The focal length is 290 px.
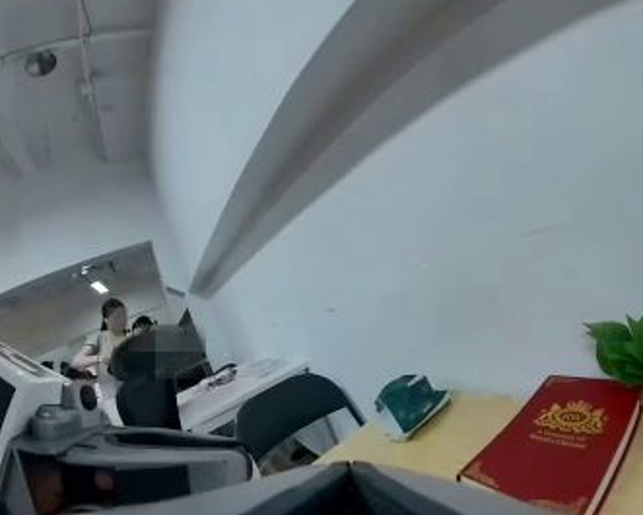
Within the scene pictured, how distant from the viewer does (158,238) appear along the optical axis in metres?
2.985

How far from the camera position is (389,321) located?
2.515 feet

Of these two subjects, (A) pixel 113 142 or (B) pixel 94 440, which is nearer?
(B) pixel 94 440

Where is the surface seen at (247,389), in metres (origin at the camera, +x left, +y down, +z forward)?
(0.343, 0.580, 1.214)

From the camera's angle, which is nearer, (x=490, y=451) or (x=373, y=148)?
(x=490, y=451)

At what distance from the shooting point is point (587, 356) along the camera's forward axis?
35.6 centimetres

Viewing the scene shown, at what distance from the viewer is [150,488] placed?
0.116 m

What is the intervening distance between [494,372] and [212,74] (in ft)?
4.081

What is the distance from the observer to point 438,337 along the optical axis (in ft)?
2.075

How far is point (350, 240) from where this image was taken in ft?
2.711

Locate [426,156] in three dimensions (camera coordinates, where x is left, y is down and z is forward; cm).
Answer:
(-20.4, -20.7, 56.5)

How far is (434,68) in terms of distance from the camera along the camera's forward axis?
50.2cm

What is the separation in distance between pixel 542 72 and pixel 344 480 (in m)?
0.556

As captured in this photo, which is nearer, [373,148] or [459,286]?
[459,286]

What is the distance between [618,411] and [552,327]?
18.1 cm

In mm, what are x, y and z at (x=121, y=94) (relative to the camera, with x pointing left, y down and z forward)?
(1678, -1430, 2186)

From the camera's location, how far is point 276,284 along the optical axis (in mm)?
1340

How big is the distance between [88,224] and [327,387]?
306.5 cm

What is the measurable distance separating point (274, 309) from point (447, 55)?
1.258 metres

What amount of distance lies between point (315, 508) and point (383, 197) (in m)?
0.670

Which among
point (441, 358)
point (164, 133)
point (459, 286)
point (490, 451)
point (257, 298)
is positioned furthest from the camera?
point (164, 133)

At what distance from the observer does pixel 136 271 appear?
18.892ft

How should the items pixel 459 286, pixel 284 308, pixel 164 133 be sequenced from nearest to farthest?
1. pixel 459 286
2. pixel 284 308
3. pixel 164 133
